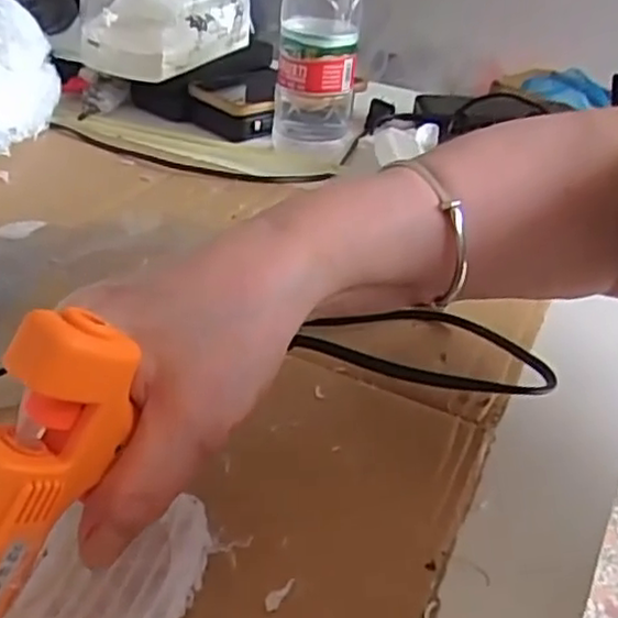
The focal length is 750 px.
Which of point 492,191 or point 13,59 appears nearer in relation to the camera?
point 492,191

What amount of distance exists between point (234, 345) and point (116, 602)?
0.338 ft

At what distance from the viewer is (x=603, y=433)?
39.1cm

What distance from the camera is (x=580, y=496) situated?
36.2 centimetres

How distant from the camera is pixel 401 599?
28.2cm

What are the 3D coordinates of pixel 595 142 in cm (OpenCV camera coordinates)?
(12.1, -7.1, 32.1)

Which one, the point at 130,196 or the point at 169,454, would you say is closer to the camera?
the point at 169,454

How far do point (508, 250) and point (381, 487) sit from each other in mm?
113

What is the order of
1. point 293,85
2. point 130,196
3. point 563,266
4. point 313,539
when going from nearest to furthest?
point 313,539
point 563,266
point 130,196
point 293,85

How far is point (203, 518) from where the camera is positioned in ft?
0.944

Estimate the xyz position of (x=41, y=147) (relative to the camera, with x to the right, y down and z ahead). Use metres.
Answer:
(-0.222, -0.133, 0.606)

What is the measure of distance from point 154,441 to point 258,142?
47.3cm

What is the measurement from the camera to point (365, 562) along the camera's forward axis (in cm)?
29.2

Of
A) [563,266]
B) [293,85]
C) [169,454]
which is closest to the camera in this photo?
[169,454]

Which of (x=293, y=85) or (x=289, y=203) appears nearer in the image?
(x=289, y=203)

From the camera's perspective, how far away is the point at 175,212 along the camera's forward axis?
1.694 feet

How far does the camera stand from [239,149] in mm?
640

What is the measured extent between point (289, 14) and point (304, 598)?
478 millimetres

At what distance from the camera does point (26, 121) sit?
0.605 meters

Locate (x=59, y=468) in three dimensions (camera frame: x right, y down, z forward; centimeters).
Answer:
(-6.8, 4.4, 20.6)

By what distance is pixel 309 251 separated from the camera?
25.2 centimetres

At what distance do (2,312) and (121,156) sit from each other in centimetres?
24.2
